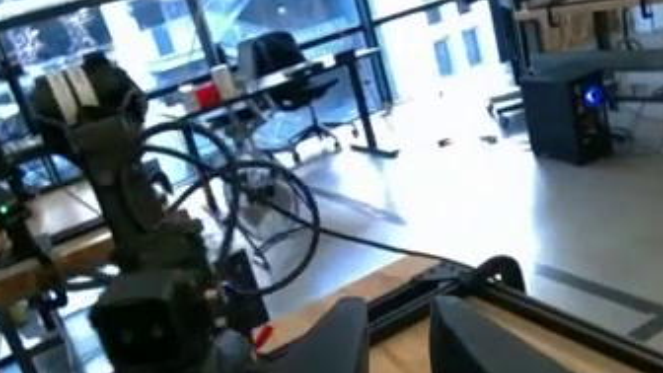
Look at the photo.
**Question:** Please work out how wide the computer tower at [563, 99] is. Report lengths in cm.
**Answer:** 44 cm

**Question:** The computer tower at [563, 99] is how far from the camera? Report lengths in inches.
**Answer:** 137 in

